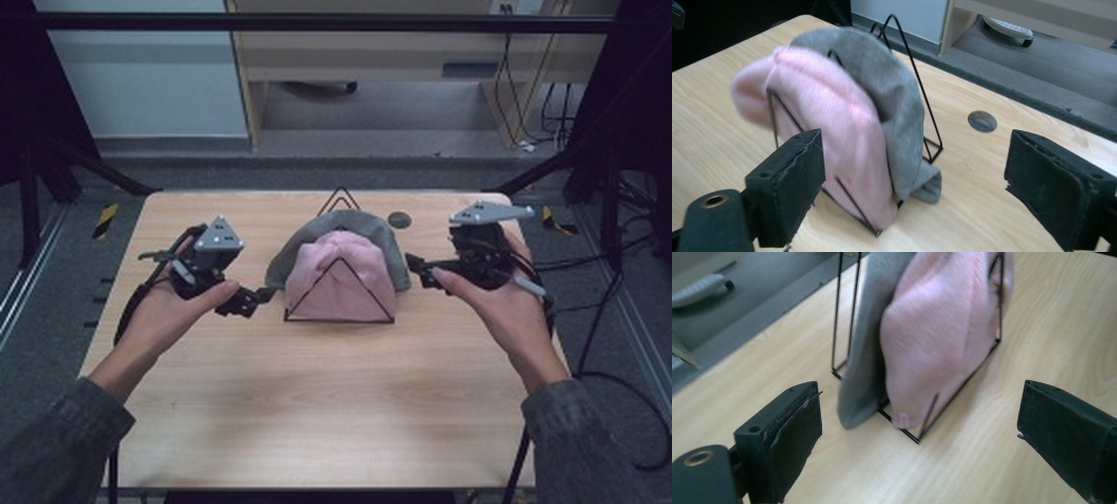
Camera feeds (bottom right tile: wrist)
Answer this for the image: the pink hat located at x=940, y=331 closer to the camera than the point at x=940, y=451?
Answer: Yes.
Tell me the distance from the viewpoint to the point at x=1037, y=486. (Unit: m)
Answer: Approx. 0.23 meters.
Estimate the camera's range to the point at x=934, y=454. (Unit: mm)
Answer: Approx. 256 millimeters.
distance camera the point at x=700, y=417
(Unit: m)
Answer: Approx. 0.32 meters.
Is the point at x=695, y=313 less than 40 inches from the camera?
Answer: No.
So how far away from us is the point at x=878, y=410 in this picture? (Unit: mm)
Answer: Approx. 290 millimeters.
